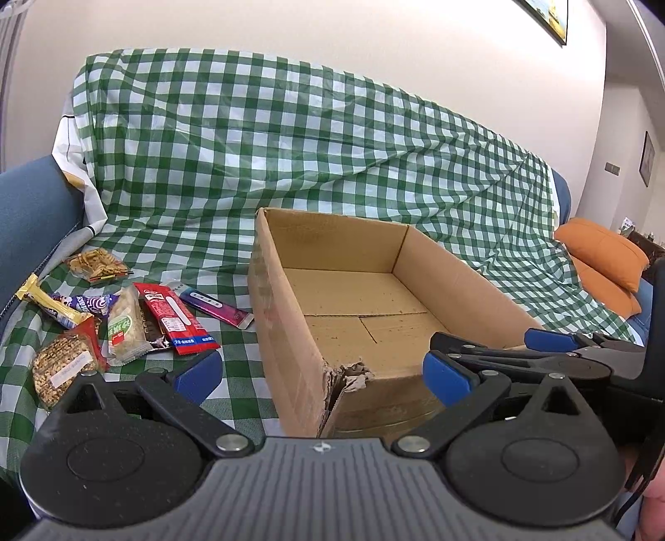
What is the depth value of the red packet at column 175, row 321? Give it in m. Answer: I'd say 0.343m.
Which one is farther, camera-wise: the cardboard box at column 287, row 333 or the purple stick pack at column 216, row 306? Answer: The purple stick pack is the more distant one.
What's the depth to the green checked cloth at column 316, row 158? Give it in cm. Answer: It's roughly 69.3cm from the lens.
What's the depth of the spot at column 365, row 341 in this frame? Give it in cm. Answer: Close to 39.2cm.
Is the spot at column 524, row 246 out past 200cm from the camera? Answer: no
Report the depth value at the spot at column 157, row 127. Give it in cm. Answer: That's 51.6cm.
